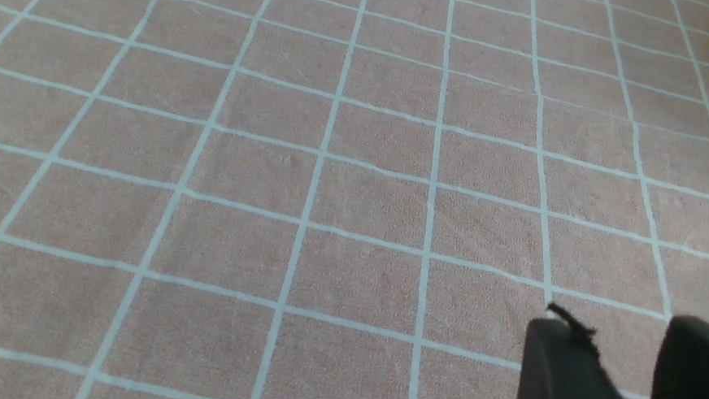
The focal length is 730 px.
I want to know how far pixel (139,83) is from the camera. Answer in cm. 30.8 centimetres
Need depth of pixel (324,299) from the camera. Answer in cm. 25.4 centimetres
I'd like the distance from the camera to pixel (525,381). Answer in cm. 11.8 centimetres
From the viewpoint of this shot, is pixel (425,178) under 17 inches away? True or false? True
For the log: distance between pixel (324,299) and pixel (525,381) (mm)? 142 millimetres
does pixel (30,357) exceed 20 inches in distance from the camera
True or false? False
